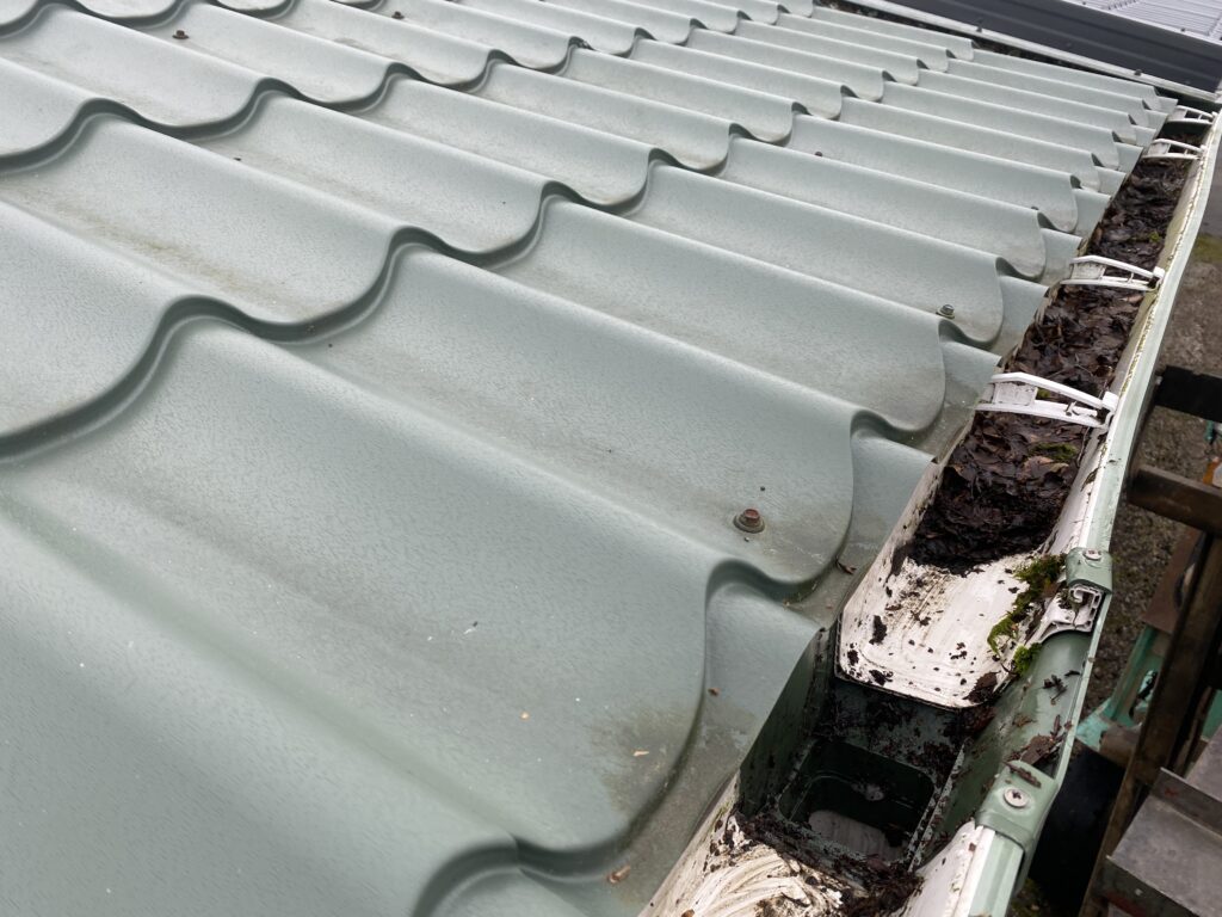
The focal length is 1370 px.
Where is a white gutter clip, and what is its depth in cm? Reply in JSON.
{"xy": [1036, 406], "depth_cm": 122.4}
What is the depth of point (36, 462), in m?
0.95
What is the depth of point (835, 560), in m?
1.01
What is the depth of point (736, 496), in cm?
102.4
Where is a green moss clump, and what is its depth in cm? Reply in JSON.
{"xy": [1023, 605], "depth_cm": 107.3}
